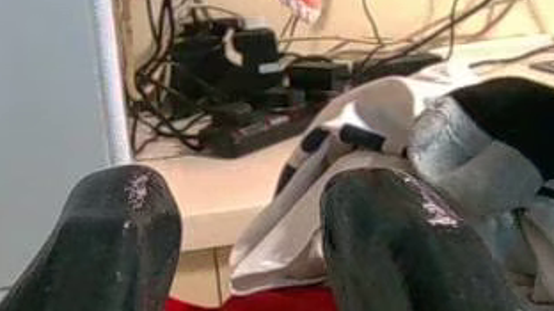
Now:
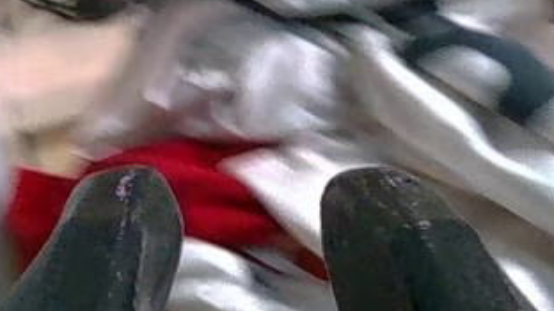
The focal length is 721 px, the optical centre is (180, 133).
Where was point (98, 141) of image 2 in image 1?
[246, 277]
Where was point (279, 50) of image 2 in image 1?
hidden
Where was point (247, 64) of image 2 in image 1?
hidden
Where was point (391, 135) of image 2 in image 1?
out of view
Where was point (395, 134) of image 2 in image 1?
out of view
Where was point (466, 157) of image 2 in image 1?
out of view
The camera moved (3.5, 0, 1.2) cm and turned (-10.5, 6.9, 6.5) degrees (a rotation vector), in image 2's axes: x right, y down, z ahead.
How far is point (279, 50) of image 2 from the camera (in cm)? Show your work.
Same point in image 1: hidden, so can't triangulate
Depth by eye ≈ 33.6 cm
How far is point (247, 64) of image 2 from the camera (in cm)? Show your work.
Same point in image 1: hidden, so can't triangulate
Depth by eye ≈ 33.8 cm
